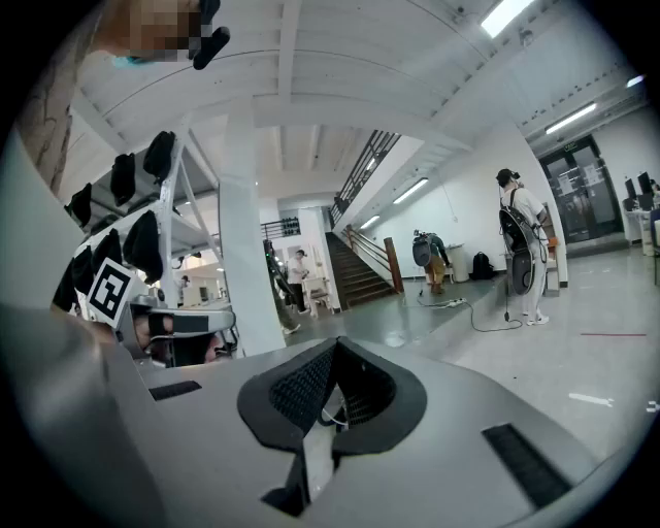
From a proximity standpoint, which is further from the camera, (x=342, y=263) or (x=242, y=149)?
(x=342, y=263)

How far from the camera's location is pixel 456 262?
2698 millimetres

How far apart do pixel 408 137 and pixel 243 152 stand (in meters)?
2.58

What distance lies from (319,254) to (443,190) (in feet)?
10.63

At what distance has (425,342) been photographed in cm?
125.9

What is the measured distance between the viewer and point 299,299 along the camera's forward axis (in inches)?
142.97

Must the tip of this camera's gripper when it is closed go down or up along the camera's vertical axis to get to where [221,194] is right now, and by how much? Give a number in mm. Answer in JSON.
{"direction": "up", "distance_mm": 504}

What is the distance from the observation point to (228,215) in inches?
32.73

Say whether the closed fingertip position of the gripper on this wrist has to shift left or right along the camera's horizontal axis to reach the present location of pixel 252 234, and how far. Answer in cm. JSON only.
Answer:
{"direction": "left", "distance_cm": 50.9}

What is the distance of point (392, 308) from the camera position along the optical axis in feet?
7.76

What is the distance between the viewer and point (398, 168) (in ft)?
8.37

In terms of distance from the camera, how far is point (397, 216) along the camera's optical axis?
187.71 inches

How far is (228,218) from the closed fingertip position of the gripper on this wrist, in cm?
104.2

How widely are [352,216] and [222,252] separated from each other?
4571 mm

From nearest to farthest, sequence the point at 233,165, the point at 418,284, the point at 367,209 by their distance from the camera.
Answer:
the point at 233,165 → the point at 418,284 → the point at 367,209

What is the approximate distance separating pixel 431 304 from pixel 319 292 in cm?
211.3

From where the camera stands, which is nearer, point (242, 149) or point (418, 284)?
point (242, 149)

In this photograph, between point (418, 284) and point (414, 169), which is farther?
point (418, 284)

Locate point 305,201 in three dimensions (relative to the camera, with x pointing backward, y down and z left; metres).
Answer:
(-7.375, -3.082, 1.587)

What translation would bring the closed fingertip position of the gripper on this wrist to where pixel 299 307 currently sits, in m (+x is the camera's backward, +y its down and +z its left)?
(-3.516, 1.031, 0.911)

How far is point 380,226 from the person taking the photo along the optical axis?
5831 millimetres

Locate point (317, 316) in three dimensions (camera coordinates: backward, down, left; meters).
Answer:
(-2.934, 1.037, 0.399)

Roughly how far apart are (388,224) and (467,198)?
115.43 inches

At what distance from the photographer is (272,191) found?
22.040 ft

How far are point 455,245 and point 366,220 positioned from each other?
134.81 inches

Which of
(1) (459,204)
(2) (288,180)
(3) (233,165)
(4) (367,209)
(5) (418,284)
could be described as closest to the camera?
(3) (233,165)

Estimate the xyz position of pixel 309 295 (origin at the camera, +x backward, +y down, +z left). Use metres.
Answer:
(-3.074, 0.655, 0.558)
